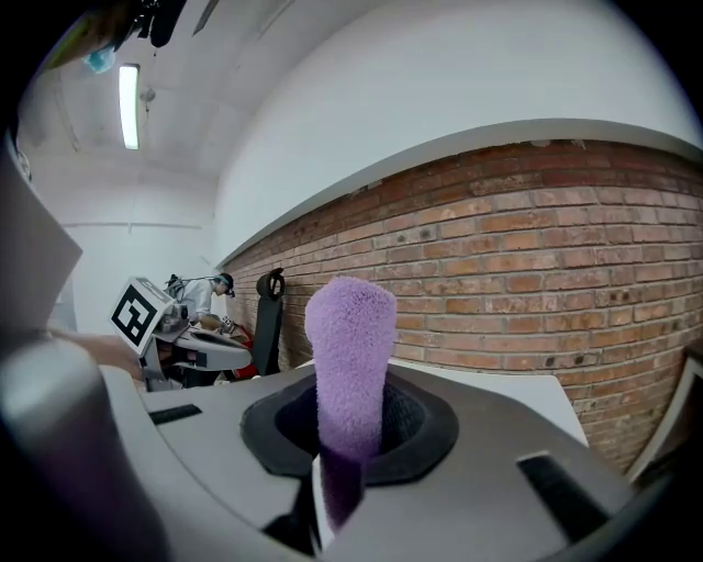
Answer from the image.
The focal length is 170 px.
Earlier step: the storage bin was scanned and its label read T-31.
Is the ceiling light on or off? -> The ceiling light is on.
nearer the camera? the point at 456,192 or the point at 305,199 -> That's the point at 456,192.
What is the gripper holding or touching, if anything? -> It appears to be holding a fuzzy purple piece of fabric.
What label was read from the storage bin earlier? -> The storage bin's label read T-31.
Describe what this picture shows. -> A wrist or gripper camera looks out over a fuzzy purple item at the gripper, with a brick wall beyond it and a person in a white top leaning over in the background.
